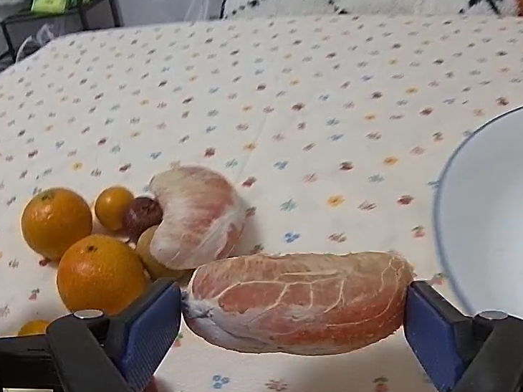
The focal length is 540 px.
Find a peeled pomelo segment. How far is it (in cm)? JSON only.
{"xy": [296, 304], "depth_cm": 12.7}
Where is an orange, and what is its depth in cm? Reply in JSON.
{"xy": [57, 217], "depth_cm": 25.2}
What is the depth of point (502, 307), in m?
0.199
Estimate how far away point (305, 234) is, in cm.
26.3
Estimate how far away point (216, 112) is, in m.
0.378
